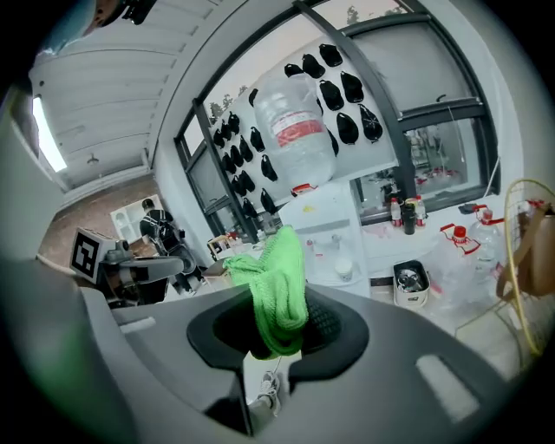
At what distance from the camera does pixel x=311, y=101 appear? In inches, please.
15.6 in from the camera.
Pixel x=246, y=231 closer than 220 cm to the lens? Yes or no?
yes
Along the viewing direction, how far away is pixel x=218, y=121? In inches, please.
It's about 51.0 in away.
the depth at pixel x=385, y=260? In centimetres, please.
That's 70.7 cm.
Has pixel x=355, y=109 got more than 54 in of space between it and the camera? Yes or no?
no
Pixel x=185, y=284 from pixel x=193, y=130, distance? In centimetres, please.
They're about 244.0 cm apart.
